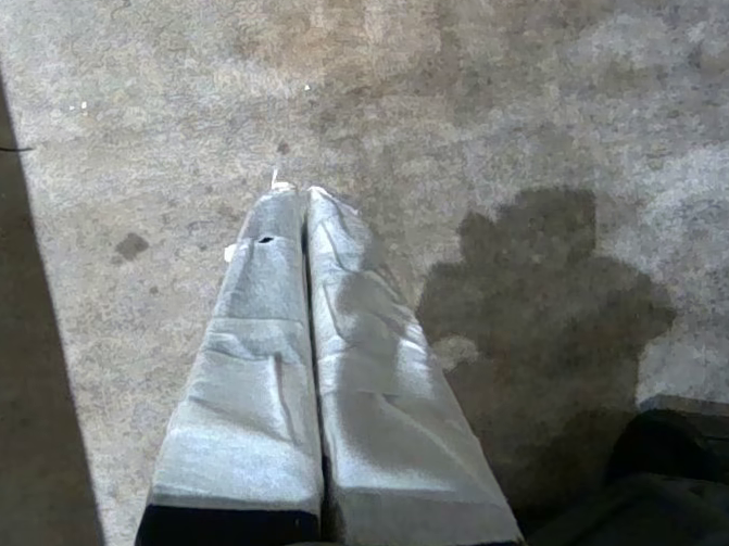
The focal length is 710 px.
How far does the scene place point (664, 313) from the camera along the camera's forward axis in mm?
594

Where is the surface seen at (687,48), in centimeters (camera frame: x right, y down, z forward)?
(23.6, -16.9, 56.9)

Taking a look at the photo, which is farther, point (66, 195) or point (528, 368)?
point (528, 368)

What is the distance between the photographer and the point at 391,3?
52.6 cm

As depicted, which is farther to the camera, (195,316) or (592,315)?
(592,315)

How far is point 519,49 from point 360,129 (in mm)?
133

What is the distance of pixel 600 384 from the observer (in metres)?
0.593

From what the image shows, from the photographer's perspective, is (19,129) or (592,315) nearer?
(19,129)

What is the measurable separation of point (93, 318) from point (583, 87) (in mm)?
411

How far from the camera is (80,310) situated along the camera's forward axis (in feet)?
1.690

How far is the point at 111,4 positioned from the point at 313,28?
152 millimetres

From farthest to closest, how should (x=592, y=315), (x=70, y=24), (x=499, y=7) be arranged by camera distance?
(x=592, y=315) > (x=499, y=7) > (x=70, y=24)

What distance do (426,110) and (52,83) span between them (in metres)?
0.282

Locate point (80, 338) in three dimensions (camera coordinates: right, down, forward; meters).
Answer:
(-0.220, 0.051, 0.518)

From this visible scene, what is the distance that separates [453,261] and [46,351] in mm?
323

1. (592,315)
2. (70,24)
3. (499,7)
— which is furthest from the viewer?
(592,315)

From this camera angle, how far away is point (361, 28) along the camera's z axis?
52.4 centimetres

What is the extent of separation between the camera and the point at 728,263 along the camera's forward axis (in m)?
0.597

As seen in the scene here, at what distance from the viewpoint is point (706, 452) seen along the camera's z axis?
1.673ft

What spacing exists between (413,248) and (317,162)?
98mm

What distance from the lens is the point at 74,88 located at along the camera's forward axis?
49.3 centimetres

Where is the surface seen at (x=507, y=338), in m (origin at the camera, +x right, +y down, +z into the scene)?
(0.107, 0.050, 0.575)

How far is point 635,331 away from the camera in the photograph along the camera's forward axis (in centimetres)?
59.2
